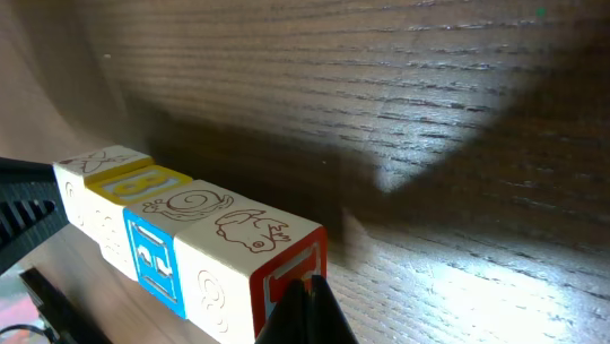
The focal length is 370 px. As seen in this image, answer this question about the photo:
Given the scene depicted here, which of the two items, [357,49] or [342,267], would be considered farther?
[342,267]

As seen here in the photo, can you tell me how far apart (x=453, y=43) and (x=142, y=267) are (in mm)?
107

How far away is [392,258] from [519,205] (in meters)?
0.04

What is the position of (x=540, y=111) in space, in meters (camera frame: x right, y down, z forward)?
(0.043, -0.011, 0.067)

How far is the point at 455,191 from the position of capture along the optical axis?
0.272ft

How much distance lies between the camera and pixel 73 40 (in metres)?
0.17

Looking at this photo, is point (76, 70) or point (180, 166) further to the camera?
point (76, 70)

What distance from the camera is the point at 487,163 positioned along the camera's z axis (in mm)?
76

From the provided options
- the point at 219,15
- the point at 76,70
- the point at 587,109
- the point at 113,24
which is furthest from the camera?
the point at 76,70

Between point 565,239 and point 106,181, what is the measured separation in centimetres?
14.0

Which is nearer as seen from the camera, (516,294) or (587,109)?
(587,109)

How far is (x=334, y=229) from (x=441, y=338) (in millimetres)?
42

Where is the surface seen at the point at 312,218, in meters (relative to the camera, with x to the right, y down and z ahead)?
(0.002, 0.015, 0.116)

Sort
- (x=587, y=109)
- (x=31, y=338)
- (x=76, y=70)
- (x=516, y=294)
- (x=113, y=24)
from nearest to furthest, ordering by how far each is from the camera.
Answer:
1. (x=587, y=109)
2. (x=516, y=294)
3. (x=113, y=24)
4. (x=76, y=70)
5. (x=31, y=338)

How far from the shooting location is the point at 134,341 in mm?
331

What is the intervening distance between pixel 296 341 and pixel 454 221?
0.150ft

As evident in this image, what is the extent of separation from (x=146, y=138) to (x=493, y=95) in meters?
0.14

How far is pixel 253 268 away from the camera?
0.08 metres

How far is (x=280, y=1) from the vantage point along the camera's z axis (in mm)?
92

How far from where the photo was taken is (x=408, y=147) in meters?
0.09

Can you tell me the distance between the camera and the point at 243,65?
108 millimetres

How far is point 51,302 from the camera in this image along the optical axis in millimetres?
486

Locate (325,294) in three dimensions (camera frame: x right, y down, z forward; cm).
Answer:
(0.5, 2.7, 8.1)
